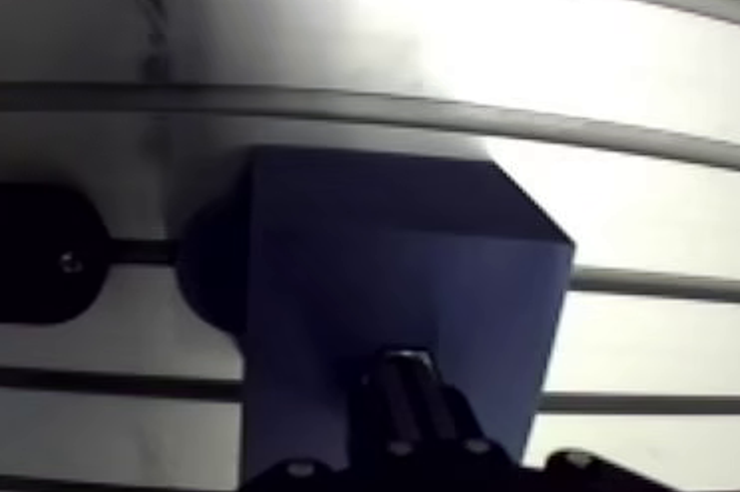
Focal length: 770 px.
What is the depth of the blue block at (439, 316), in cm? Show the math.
Actual span ≈ 7.3 cm
Edges: (248, 312), (557, 320)
Span in the image = √((557 − 248)² + (320 − 312)²) = 309 px
Distance = focal length × actual span ÷ span in the image = 770 × 7.3 ÷ 309 = 18.2 cm
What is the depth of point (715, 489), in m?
0.29
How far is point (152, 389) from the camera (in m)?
0.27
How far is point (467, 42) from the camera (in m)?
0.21
